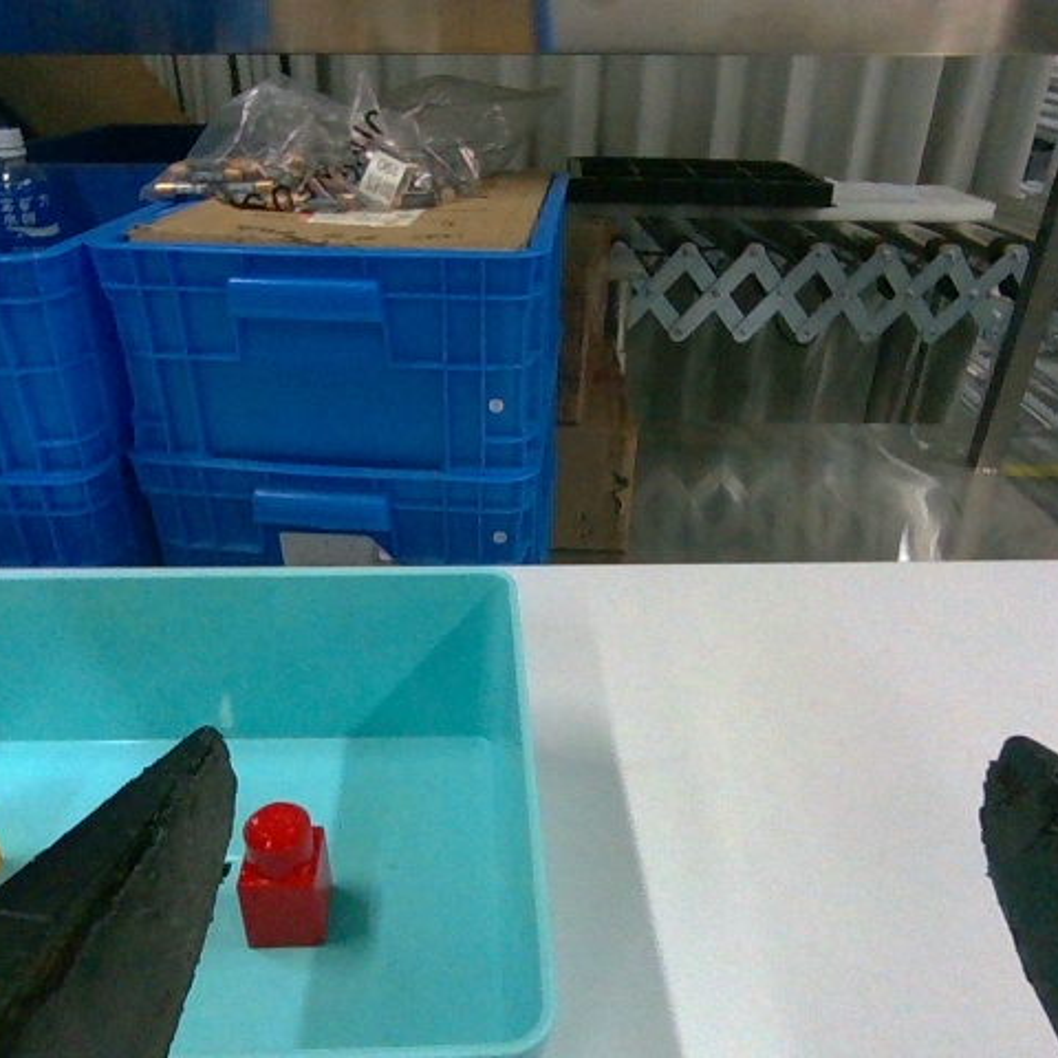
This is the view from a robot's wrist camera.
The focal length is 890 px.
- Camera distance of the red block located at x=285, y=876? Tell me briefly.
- The depth is 341mm.
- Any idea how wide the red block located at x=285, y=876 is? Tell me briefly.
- 34mm wide.
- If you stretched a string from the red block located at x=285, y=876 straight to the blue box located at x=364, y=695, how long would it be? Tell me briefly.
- Roughly 124mm in a straight line.
